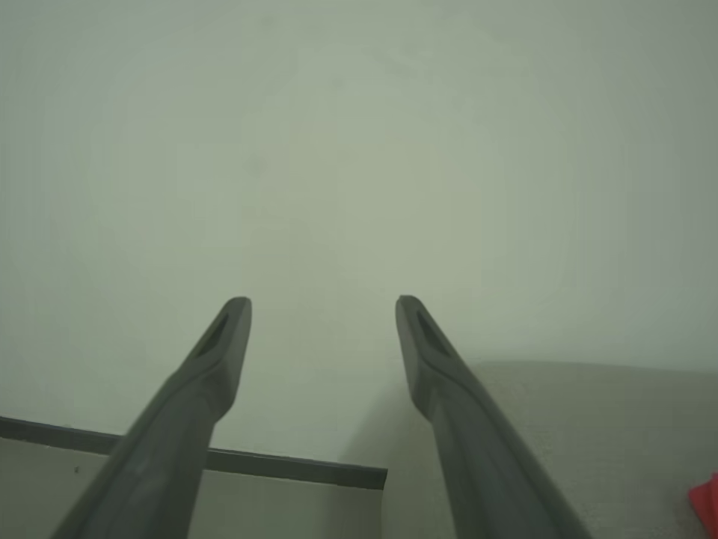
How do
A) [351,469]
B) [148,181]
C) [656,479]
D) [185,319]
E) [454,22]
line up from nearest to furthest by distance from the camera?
[656,479]
[454,22]
[148,181]
[185,319]
[351,469]

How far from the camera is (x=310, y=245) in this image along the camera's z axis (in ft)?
1.361

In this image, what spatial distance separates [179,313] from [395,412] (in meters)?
0.326

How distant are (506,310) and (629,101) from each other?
0.230 m

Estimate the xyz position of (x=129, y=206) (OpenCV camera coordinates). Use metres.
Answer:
(-0.261, -0.072, 0.405)

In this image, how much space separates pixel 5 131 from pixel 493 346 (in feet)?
2.005

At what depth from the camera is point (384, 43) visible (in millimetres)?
335

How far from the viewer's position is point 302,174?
1.258ft

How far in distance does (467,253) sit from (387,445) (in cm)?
32.2

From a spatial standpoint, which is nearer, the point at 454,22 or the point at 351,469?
the point at 454,22

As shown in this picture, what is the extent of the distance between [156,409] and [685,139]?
47.5 cm

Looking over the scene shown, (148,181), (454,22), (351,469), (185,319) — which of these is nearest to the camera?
(454,22)

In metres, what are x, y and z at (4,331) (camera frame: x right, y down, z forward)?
(-0.513, 0.088, 0.480)

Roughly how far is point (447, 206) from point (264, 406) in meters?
0.375

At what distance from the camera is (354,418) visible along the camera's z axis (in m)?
0.520

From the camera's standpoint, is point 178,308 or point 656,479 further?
point 178,308

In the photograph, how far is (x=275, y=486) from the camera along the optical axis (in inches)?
22.15

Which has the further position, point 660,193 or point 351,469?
point 351,469

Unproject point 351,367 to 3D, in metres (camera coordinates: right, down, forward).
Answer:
(-0.010, 0.131, 0.482)

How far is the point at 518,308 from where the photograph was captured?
1.422 feet

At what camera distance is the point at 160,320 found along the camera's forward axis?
46.4cm

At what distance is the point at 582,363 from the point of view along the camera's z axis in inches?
18.18

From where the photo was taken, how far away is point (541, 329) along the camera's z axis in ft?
1.455
